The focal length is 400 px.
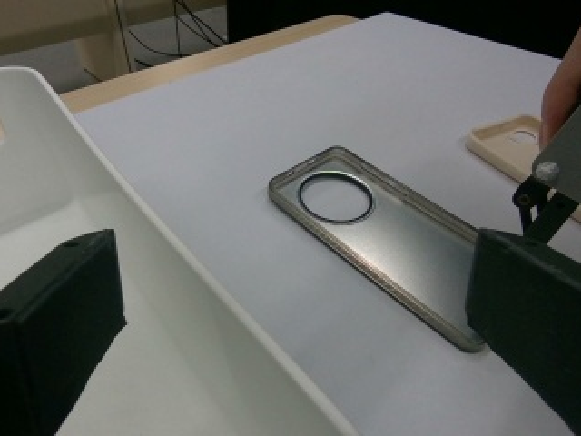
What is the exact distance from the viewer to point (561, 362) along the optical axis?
0.072 m

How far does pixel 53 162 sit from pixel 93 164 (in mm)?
102

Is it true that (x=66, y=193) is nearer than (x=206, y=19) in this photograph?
Yes

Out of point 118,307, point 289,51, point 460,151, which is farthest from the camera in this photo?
point 289,51

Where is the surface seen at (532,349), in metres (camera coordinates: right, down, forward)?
(0.046, 0.025, 0.079)

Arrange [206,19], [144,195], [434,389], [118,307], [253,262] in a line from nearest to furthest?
1. [118,307]
2. [434,389]
3. [253,262]
4. [144,195]
5. [206,19]

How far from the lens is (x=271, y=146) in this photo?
0.348 metres

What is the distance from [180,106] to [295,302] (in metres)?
0.256

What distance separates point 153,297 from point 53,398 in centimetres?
13.2

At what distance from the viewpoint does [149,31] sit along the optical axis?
2.131 metres

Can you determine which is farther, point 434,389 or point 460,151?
point 460,151

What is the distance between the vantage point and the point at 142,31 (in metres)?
2.129

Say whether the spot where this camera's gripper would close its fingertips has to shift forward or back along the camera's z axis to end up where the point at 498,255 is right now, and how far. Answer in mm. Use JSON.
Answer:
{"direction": "back", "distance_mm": 28}

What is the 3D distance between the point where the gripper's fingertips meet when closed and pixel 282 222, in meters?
0.163

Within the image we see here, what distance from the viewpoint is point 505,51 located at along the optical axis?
524 millimetres

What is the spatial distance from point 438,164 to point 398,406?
21.5cm

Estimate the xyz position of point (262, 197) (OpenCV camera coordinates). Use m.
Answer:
(-0.022, -0.016, 0.296)

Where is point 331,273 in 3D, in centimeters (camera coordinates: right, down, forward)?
(2.5, 3.4, 24.7)

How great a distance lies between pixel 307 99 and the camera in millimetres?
414

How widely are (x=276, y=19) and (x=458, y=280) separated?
1430 mm

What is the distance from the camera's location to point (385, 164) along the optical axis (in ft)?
1.107

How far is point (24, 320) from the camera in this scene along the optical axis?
5.8 cm

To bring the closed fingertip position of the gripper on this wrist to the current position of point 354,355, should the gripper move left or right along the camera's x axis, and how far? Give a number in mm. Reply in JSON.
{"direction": "right", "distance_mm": 32}

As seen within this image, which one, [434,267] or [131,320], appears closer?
[131,320]

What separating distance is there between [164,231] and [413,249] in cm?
18.5

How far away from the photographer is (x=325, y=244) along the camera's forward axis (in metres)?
0.265

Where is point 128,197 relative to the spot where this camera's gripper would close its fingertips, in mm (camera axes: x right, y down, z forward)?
(-62, -15, 29)
